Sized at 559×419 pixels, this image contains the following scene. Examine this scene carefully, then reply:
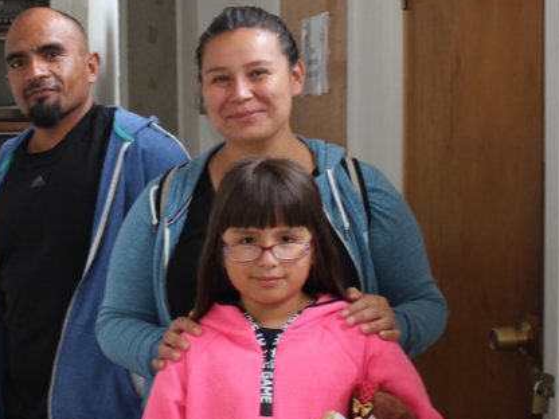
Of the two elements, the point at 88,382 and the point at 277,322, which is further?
the point at 88,382

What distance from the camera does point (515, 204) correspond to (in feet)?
7.00

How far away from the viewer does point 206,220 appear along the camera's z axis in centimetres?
167

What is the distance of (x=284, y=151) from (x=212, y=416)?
1.51ft

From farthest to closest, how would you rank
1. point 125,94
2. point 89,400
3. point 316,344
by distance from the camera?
point 125,94 → point 89,400 → point 316,344

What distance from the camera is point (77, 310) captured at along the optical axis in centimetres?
205

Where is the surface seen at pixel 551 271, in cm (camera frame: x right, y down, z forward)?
(53, 12, 196)

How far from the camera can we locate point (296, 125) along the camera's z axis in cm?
349

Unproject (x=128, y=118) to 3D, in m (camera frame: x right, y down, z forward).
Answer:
(-0.35, -0.21, 2.24)

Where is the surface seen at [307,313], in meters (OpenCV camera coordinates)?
(0.04, 0.16, 1.49)

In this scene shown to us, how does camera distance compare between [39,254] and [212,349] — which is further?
[39,254]

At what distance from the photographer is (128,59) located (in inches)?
195

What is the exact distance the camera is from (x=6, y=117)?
6.24 metres

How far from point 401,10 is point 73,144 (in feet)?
3.08

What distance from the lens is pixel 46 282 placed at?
6.89 feet

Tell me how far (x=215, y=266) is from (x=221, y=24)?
0.41 meters

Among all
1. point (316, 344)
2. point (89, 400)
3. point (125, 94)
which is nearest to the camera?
point (316, 344)

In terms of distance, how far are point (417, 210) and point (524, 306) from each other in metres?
0.53

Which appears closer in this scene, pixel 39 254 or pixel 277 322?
pixel 277 322

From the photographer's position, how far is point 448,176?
240 cm

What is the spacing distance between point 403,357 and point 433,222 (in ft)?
3.34

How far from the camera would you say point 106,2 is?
19.7 feet

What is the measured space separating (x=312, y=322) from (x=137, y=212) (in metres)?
0.41
